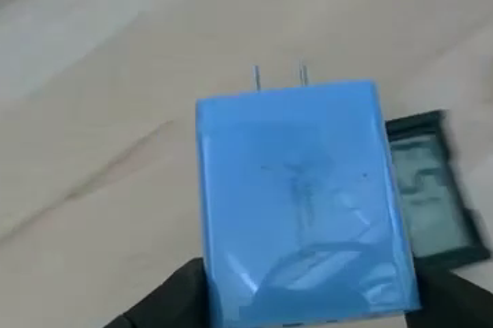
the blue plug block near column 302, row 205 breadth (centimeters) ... 4.3
